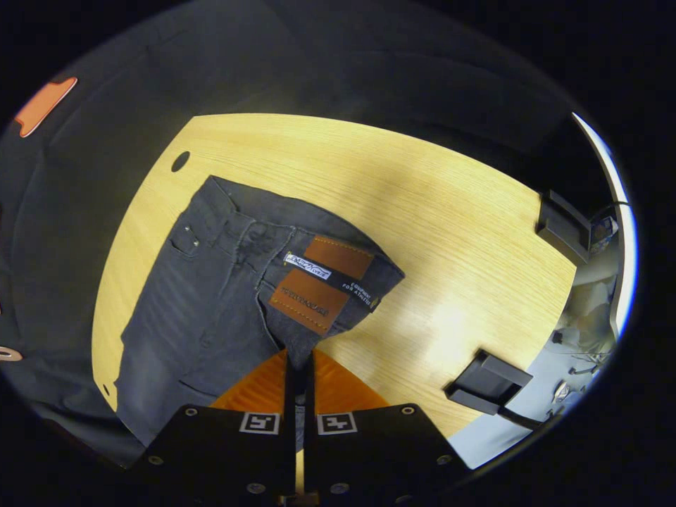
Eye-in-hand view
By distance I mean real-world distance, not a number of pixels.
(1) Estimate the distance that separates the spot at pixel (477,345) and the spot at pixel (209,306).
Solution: approximately 0.282 meters
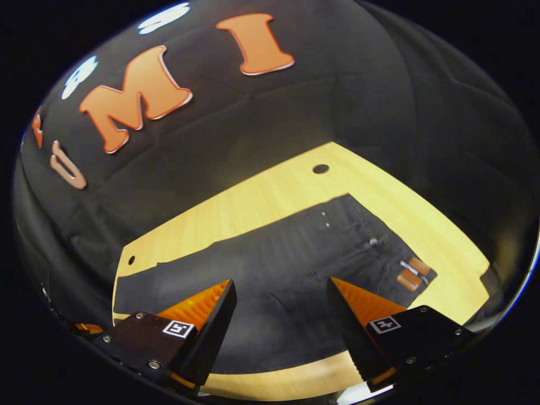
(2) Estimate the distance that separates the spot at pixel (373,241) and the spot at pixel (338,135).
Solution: approximately 0.501 meters
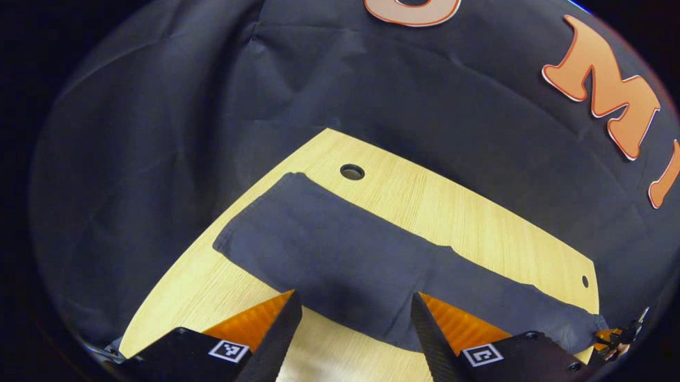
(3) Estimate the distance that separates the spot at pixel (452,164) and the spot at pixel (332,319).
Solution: approximately 0.521 meters
